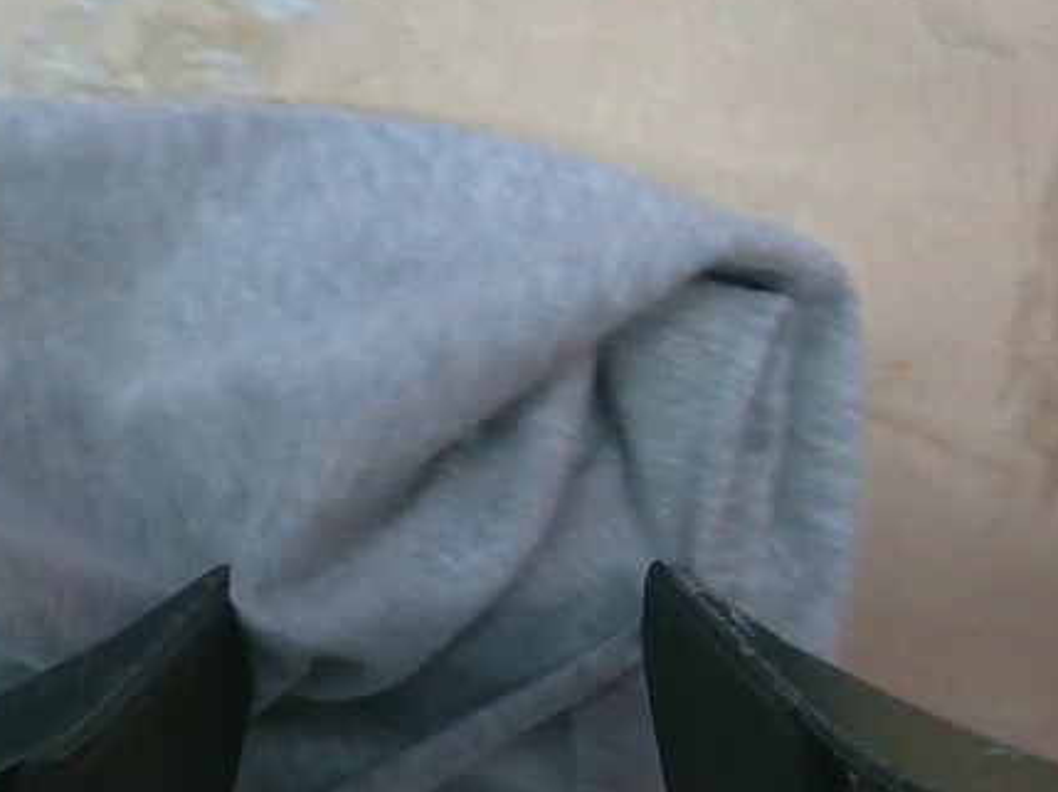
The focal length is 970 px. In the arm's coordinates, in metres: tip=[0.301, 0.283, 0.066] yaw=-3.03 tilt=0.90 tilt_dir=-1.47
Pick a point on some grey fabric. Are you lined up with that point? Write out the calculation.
Grey fabric: at (3, 366)
Spot straight below the gripper: (449, 590)
Offset right in the picture ≈ -0.073 m
Offset up in the picture ≈ 0.035 m
Picture right, in the arm's axes = (cos(yaw), sin(yaw)) = (cos(-3.03), sin(-3.03)) = (-0.994, -0.111)
Picture up, in the arm's axes = (-sin(yaw), cos(yaw)) = (0.111, -0.994)
Move = offset right × picture right + offset up × picture up = -0.073 × (-0.994, -0.111) + 0.035 × (0.111, -0.994) = (0.076, -0.027) m
Target = tip + move = (0.301, 0.283) + (0.076, -0.027) = (0.377, 0.256) m
Distance to move = √(0.076² + (-0.027)²) = 0.081 m
Lined up (within 0.02 m)? 0.081 ≥ 0.02, so no
